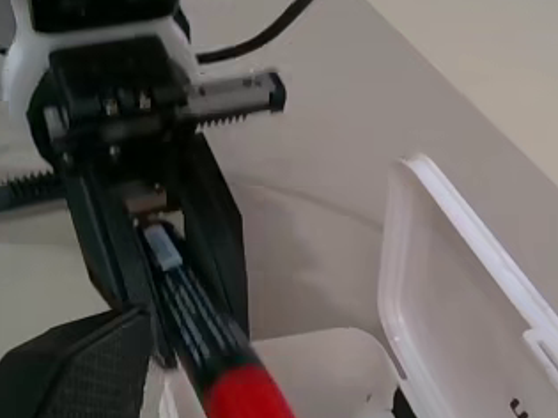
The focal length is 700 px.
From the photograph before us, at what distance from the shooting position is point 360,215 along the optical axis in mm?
372

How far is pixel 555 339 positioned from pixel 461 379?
0.07 metres

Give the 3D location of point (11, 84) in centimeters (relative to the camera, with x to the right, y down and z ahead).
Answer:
(-8.4, -3.9, 23.2)

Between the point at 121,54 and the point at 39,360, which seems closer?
the point at 39,360

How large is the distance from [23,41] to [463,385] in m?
0.18

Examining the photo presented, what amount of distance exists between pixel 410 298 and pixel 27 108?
0.15m

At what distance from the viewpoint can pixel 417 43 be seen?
567 millimetres

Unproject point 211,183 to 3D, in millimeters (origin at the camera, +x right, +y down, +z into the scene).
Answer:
(-21, -8, 228)

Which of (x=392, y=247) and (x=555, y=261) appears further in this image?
(x=555, y=261)

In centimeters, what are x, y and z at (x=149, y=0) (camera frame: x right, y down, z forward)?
(-3.6, -5.8, 20.4)

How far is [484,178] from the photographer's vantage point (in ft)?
1.36

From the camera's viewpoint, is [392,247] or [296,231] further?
[296,231]

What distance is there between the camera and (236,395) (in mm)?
170

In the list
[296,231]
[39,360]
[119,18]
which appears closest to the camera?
[39,360]

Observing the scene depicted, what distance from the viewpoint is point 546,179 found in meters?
0.42

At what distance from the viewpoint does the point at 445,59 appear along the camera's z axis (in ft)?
1.81

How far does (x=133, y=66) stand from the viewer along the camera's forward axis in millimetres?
217

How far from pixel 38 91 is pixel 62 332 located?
0.16 metres

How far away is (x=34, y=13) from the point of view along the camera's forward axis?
193 mm

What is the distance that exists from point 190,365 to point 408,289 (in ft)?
0.35

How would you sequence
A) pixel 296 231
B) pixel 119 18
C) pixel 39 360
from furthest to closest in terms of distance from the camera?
pixel 296 231 > pixel 119 18 > pixel 39 360

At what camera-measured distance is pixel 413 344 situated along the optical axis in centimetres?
26.5

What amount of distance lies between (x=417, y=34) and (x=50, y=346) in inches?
21.55
